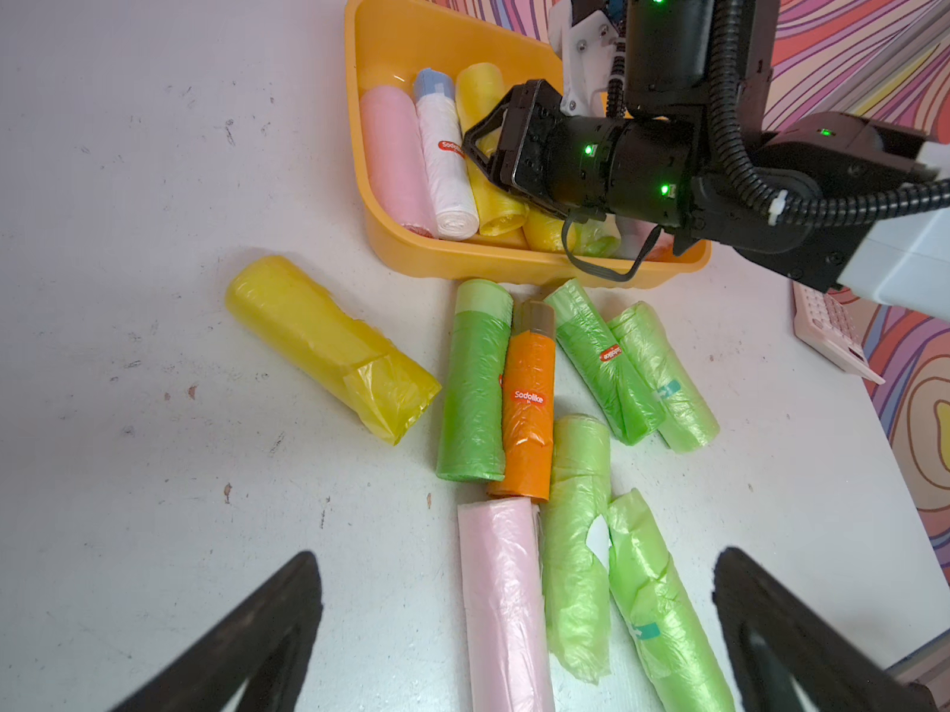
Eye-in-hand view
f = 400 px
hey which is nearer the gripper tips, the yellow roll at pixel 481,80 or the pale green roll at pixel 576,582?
The pale green roll
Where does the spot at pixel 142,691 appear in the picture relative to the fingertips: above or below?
Below
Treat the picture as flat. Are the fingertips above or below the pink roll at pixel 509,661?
Above
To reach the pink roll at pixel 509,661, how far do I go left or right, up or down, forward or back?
0.1 inches left, then 6.6 inches down, then 2.7 inches forward
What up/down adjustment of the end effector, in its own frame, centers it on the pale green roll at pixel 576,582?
6.2 inches down
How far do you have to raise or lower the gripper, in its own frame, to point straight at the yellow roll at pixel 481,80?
5.1 inches up
